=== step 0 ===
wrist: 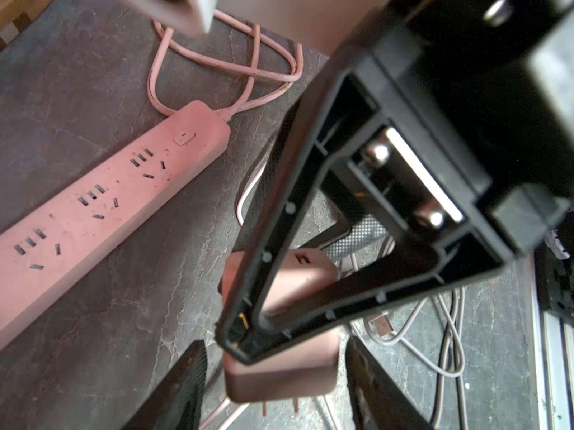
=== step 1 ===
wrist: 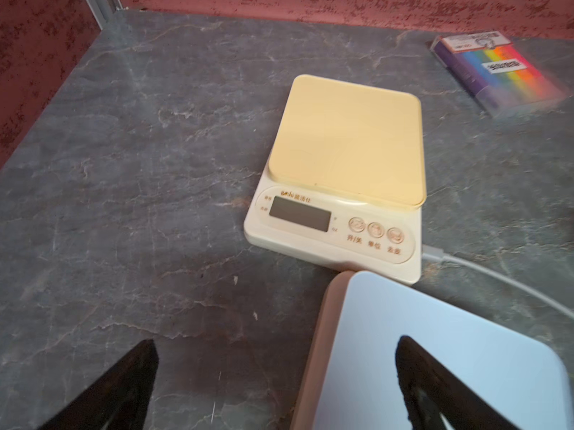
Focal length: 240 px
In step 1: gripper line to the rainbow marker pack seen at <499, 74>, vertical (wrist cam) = up: 96 millimetres
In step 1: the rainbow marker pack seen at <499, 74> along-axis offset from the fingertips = 264 millimetres
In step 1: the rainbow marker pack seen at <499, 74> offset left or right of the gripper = right: 268 millimetres
